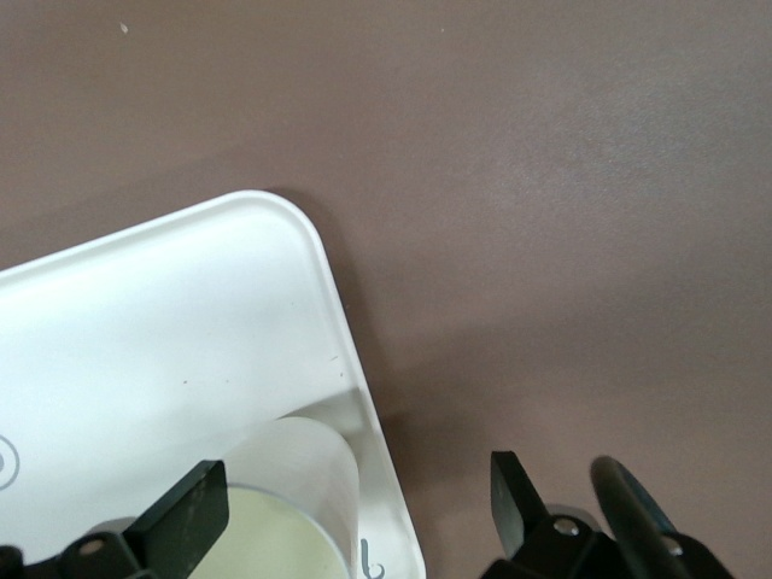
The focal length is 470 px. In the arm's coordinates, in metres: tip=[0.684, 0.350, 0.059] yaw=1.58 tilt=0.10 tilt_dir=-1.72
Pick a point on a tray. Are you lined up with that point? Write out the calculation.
Tray: pixel (186, 328)
Spot straight below the gripper: (375, 409)
Offset right in the image ≈ -0.090 m
Offset up in the image ≈ 0.037 m
Image right, in the arm's axes = (cos(yaw), sin(yaw)) = (cos(1.58), sin(1.58)) = (-0.009, 1.000)
Image up, in the arm's axes = (-sin(yaw), cos(yaw)) = (-1.000, -0.009)
Move = offset right × image right + offset up × image up = -0.090 × (-0.009, 1.000) + 0.037 × (-1.000, -0.009) = (-0.036, -0.090) m
New position = tip + move = (0.684, 0.350) + (-0.036, -0.090) = (0.648, 0.260) m
Length of the move = √((-0.036)² + (-0.090)²) = 0.097 m
Lined up (within 0.02 m)? 0.097 ≥ 0.02, so no
